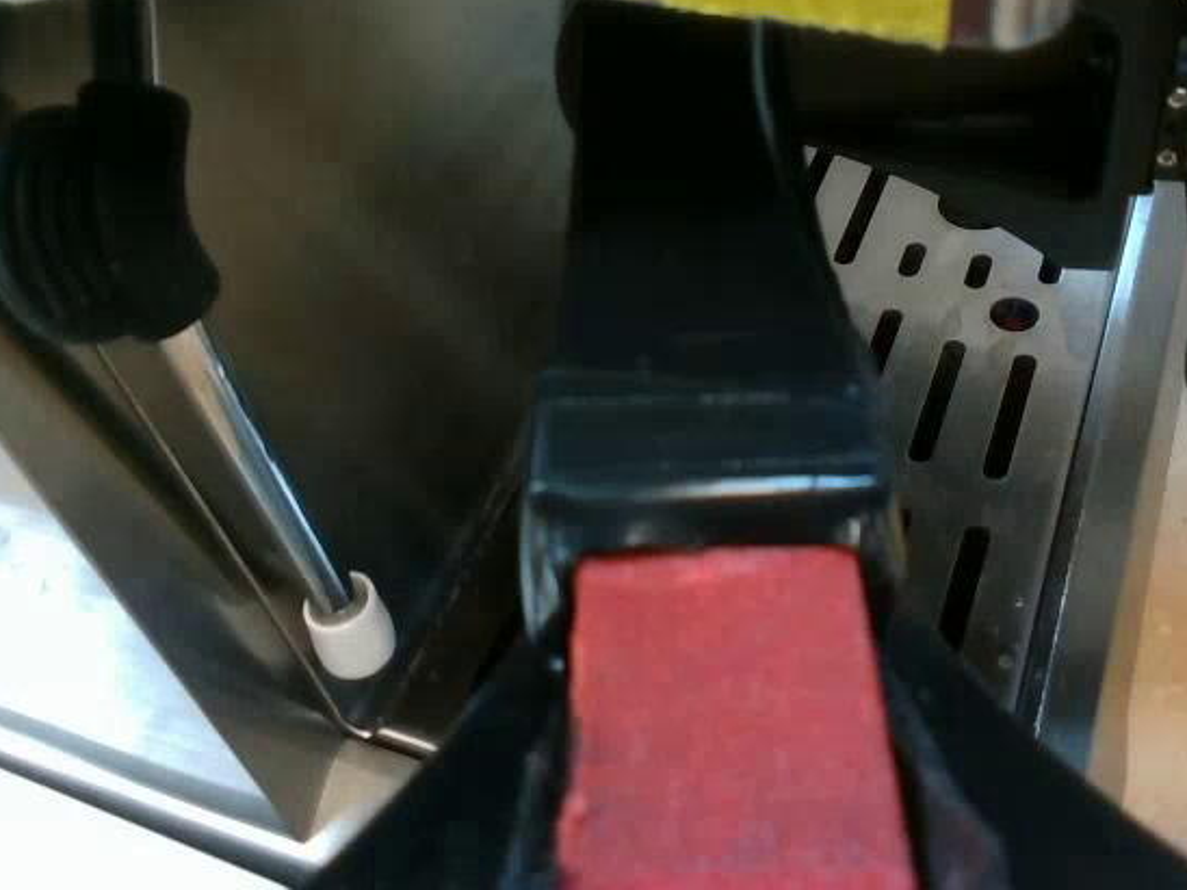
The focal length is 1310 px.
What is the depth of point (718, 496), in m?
0.088
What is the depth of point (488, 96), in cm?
23.4
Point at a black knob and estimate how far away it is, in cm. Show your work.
Position in the image: (92, 252)
Endpoints: (70, 106), (111, 339)
Size in pixels = sqrt((111 - 70)^2 + (339 - 106)^2) = 237 px
Actual size ≈ 2.6 cm
Distance = focal length * actual size / size in pixels = 1310 * 2.6 / 237 = 14.4 cm
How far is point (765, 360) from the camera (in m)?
0.095
